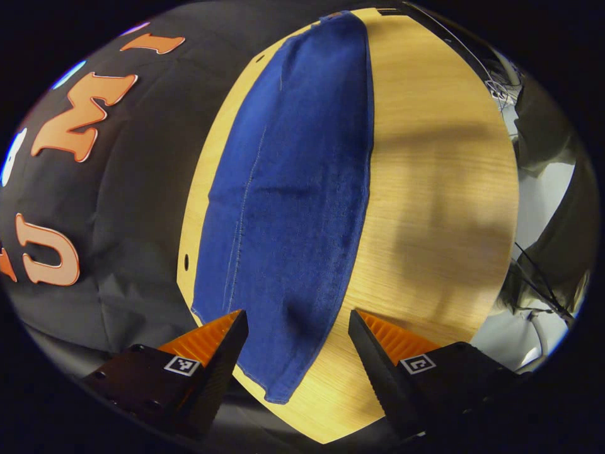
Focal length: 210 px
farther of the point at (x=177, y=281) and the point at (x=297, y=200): point at (x=177, y=281)
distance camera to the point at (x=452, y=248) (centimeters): 10.4
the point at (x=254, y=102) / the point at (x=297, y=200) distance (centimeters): 32.3
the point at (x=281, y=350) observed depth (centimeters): 19.5
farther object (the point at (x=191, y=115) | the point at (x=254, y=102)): point at (x=191, y=115)
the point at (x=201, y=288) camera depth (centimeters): 39.2
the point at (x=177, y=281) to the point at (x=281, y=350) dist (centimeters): 59.7
